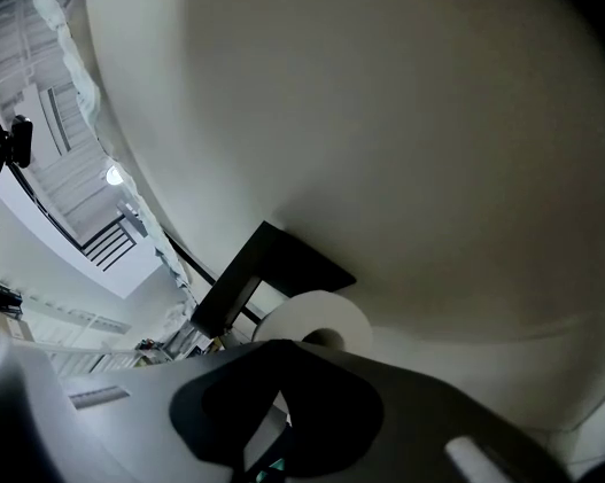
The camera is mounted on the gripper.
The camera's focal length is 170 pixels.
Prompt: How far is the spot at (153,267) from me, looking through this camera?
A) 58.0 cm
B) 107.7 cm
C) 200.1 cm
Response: C

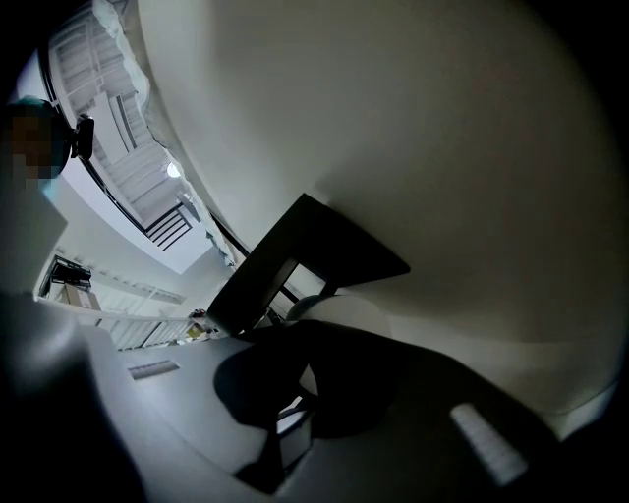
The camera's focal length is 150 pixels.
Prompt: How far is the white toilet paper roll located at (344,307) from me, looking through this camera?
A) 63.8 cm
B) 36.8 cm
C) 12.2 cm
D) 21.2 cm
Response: C

